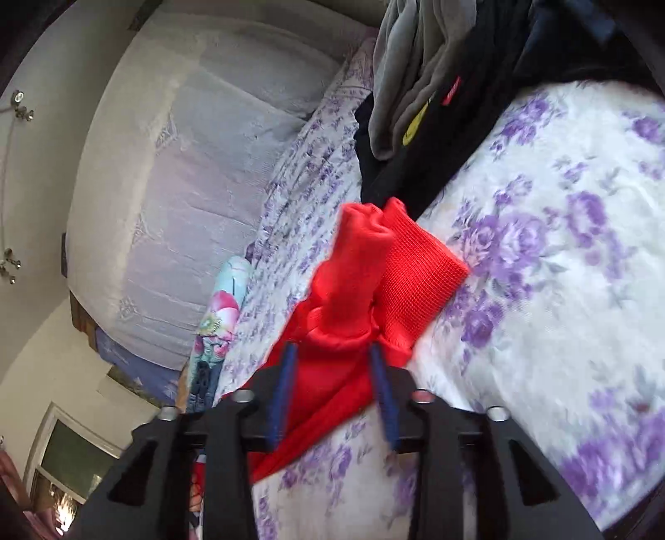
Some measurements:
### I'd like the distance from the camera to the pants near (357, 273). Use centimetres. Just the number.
10.7

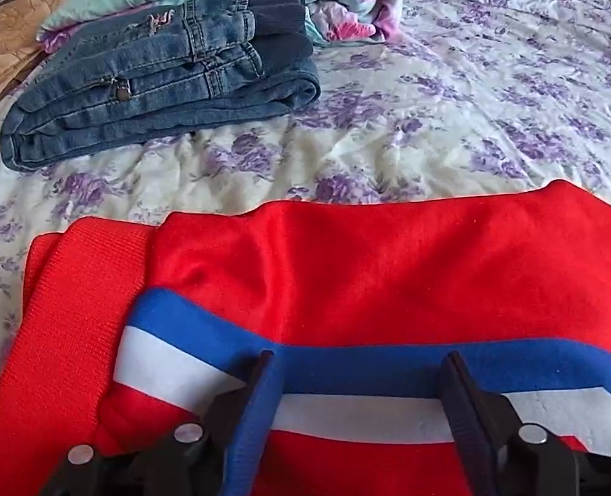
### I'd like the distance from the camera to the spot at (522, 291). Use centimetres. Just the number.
13.2

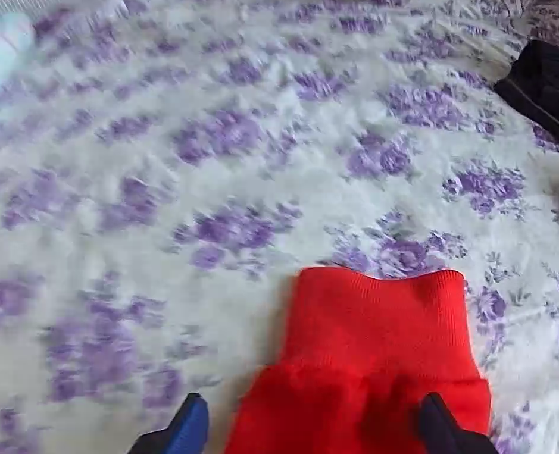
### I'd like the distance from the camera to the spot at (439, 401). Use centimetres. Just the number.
9.2

